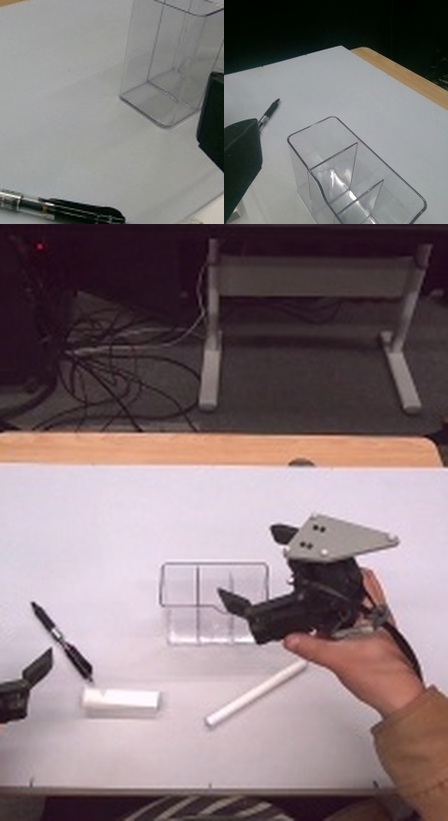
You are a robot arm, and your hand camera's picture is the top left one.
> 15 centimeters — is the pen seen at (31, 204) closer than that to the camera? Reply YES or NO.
NO
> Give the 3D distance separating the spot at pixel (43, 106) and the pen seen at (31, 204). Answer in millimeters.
112 millimeters
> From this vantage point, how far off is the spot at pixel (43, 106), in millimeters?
287 millimeters
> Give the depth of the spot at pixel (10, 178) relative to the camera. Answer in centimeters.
22.0 centimeters
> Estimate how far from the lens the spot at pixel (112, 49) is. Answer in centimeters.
38.5 centimeters
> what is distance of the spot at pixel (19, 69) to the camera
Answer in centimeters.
33.1 centimeters
